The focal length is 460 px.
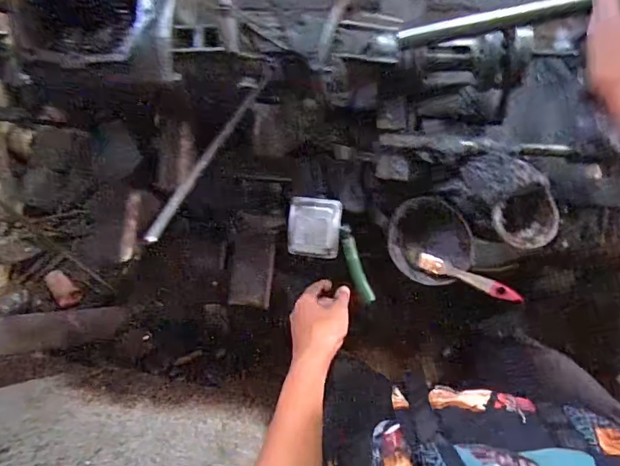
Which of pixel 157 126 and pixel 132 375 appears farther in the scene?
pixel 132 375

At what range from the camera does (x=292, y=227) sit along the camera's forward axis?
2.232 ft

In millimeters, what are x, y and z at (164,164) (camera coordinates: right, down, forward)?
(-230, -108, 723)

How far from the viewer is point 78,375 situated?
1198mm

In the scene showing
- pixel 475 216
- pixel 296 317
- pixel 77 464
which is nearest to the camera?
pixel 296 317

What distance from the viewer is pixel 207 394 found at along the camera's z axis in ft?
4.196

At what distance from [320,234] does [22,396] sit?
36.00 inches

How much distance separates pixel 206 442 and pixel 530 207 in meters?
0.886

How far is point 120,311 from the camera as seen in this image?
127.5cm

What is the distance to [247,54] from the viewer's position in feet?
1.808

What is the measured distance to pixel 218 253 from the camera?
128.3 cm

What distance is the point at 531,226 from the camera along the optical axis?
63.1cm

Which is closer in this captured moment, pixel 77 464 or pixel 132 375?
pixel 77 464

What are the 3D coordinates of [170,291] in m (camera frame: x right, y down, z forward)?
(-0.406, 0.168, 1.329)

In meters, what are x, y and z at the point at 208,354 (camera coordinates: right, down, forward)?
(-0.296, 0.353, 1.332)

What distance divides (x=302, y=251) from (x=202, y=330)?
30.59 inches

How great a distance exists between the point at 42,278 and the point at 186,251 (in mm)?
459

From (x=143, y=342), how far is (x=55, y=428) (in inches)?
12.57

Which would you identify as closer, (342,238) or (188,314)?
(342,238)

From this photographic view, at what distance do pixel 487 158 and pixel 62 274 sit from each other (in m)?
1.296

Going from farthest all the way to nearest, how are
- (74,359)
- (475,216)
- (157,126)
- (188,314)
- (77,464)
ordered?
(188,314), (74,359), (77,464), (157,126), (475,216)

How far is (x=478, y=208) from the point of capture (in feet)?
2.009

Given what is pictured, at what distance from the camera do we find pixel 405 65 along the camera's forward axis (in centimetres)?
55.2
